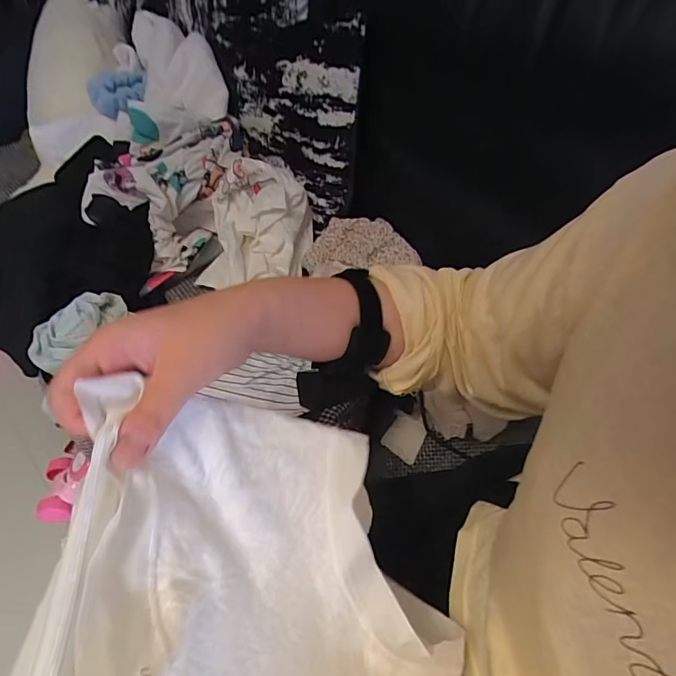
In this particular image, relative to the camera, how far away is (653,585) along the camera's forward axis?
0.694ft

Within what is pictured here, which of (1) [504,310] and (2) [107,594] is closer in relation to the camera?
(2) [107,594]

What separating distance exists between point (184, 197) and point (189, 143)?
0.090 meters

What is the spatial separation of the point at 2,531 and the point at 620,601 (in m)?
2.233

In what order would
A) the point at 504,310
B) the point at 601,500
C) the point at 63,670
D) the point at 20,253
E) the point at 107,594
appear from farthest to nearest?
1. the point at 20,253
2. the point at 504,310
3. the point at 601,500
4. the point at 107,594
5. the point at 63,670

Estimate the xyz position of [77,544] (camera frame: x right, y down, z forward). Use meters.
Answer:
(-0.116, 0.092, 0.206)

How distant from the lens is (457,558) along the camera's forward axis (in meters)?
0.396

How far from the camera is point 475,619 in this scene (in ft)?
1.150

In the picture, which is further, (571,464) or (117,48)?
(117,48)

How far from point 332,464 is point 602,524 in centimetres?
15.5

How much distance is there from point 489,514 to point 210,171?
685 millimetres

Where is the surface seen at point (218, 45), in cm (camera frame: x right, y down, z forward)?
(-21.6, -52.8, 84.4)

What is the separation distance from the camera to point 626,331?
24.6 centimetres

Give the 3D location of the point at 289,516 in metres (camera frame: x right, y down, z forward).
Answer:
(-0.030, 0.110, 0.287)

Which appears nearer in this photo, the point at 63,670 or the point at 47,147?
the point at 63,670

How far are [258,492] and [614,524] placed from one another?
0.193m

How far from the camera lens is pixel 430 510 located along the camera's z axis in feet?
1.444

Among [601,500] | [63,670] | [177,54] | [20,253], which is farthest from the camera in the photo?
[177,54]

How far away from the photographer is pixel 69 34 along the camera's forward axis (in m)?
0.920

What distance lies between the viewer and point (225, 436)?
281mm

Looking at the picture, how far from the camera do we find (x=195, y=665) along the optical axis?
0.223m

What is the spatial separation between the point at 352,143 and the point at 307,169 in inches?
3.48

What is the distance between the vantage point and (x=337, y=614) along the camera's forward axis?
278mm
